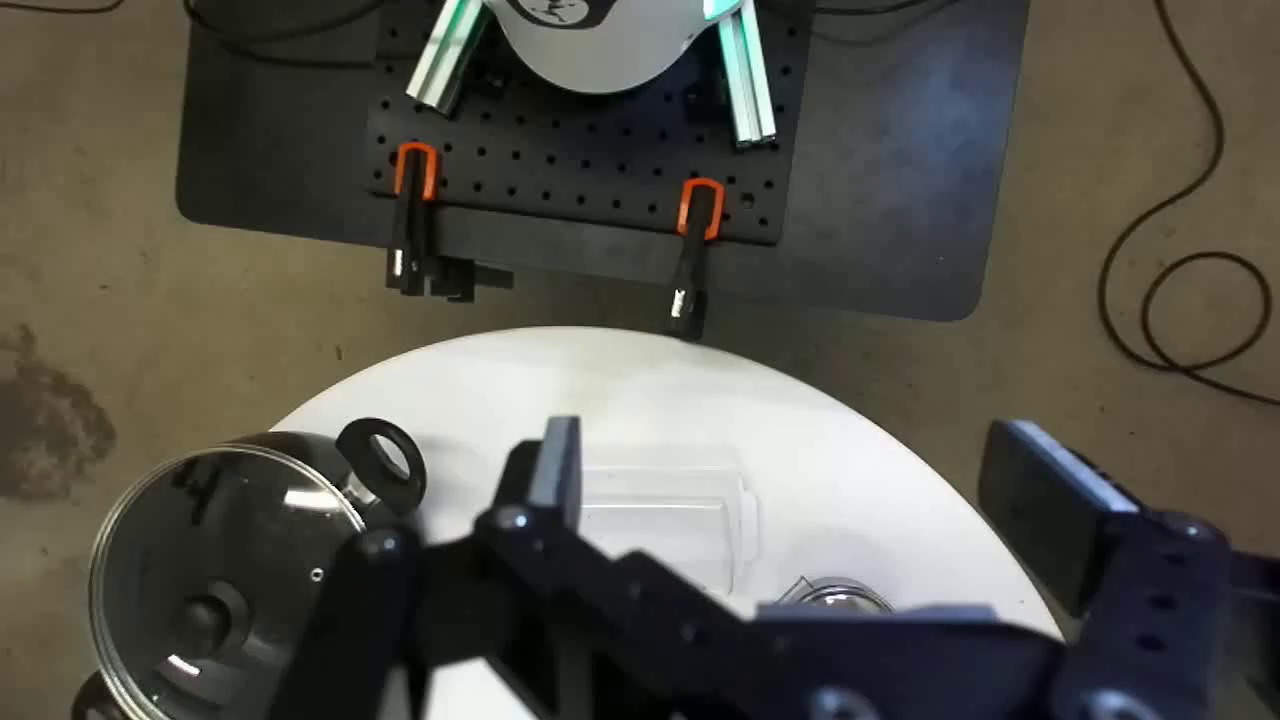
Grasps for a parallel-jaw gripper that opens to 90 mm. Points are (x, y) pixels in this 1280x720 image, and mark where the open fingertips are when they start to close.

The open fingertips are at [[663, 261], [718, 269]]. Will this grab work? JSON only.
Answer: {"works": true}

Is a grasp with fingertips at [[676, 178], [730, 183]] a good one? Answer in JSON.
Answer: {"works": false, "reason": "off_balance"}

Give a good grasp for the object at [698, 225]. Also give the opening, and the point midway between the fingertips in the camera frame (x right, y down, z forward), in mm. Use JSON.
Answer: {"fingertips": [[666, 251], [720, 258]], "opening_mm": 37, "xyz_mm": [35, -73, 501]}

